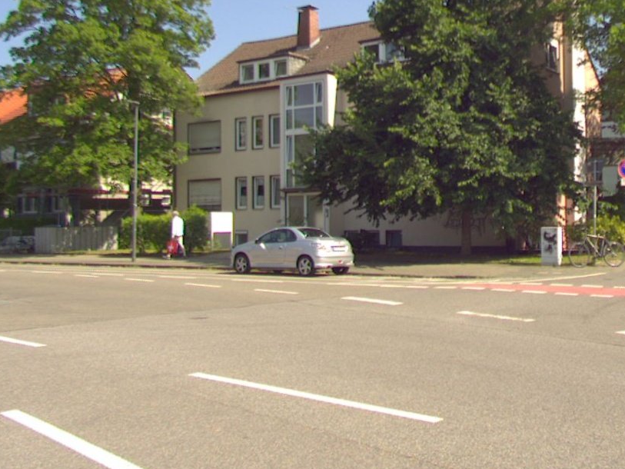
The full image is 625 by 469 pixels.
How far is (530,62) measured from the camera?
98.3 feet

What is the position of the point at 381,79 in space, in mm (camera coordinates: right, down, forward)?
(2084, -4547, 23029)

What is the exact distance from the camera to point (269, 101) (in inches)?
1453

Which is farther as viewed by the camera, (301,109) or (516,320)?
(301,109)

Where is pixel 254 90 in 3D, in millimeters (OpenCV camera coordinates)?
(-2677, -6775, 37743)

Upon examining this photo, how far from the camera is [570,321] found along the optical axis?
10.7 m

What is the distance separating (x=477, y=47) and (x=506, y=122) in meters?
3.11

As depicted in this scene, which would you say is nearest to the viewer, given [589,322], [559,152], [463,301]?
[589,322]

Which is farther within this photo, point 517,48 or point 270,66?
point 270,66

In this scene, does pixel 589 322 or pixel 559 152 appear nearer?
pixel 589 322

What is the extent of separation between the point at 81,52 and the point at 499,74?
18648 millimetres

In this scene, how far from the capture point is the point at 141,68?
34077 mm

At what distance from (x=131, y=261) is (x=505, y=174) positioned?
57.7 feet

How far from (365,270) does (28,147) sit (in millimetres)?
23145

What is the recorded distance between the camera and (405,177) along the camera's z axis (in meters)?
23.2

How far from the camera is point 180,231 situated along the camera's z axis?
30.7 m

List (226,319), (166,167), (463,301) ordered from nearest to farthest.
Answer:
(226,319), (463,301), (166,167)

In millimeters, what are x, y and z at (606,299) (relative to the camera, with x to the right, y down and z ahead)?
(5459, 1203, 13681)

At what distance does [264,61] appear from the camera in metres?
37.4

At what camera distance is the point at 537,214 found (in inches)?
954

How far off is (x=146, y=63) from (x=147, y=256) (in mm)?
8111

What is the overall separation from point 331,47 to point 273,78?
12.3 feet

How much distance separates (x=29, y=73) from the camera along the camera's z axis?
3511 centimetres
